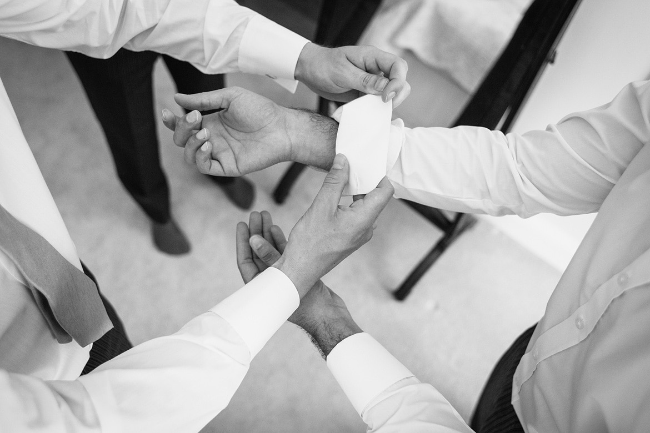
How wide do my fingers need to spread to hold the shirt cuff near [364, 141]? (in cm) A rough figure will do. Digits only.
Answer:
6
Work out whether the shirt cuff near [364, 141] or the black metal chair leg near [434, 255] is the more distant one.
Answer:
black metal chair leg
